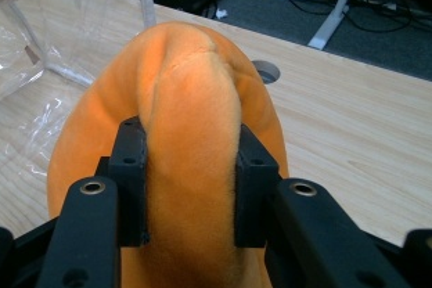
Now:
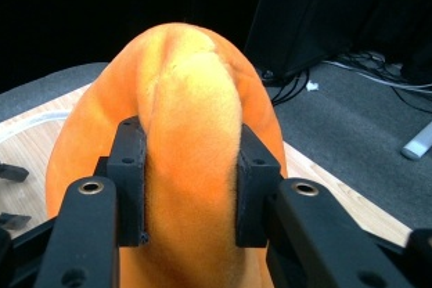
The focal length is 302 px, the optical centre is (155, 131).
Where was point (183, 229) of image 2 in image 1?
moved
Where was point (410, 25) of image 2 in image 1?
out of view
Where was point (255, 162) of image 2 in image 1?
on the gripper
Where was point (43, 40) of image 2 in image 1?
out of view
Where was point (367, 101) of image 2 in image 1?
[271, 16]
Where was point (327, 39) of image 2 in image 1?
out of view
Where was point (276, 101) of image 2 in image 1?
hidden
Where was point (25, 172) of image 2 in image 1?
out of view
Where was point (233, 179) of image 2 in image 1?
moved
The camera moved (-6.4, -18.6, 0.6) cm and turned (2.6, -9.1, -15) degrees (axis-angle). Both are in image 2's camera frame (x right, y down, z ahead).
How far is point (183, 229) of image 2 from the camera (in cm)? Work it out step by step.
In image 1: it moved, so can't triangulate
Depth ≈ 8.1 cm
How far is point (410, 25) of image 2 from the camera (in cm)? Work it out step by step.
In image 1: out of view, so can't triangulate
Depth ≈ 155.7 cm
